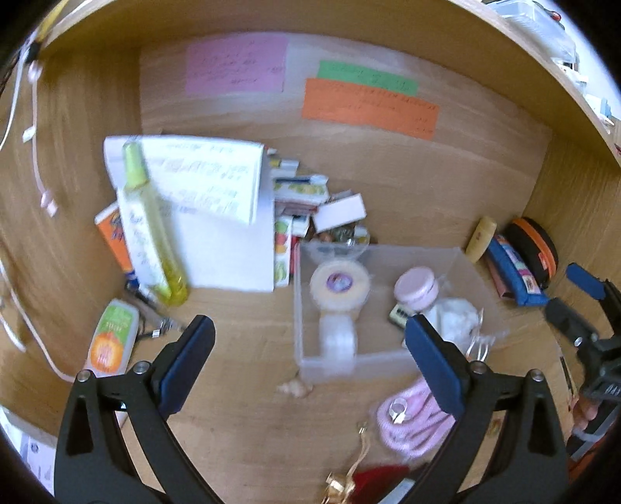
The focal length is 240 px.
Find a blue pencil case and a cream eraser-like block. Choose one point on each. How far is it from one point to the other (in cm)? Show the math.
Blue pencil case: pixel (507, 261), depth: about 34.2 cm
Cream eraser-like block: pixel (346, 210), depth: about 31.8 cm
Gap across the image: about 33.8 cm
Depth gap = 34.2 - 31.8 = 2.4 cm
Distance = sqrt(gap across the image^2 + depth gap^2) = sqrt(33.8^2 + 2.4^2) = 33.9 cm
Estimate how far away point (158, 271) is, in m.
0.244
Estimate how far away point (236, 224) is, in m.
0.261
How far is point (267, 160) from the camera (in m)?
0.190
